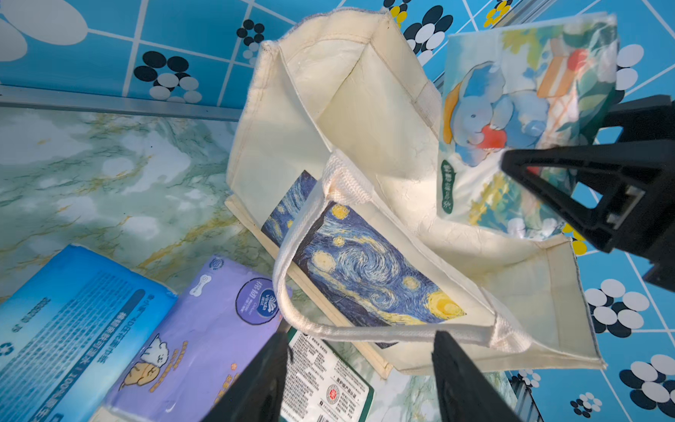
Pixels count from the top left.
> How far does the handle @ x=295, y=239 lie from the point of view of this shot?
194 mm
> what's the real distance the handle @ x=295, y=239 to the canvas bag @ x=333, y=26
169 mm
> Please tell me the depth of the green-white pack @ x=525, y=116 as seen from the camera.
156 mm
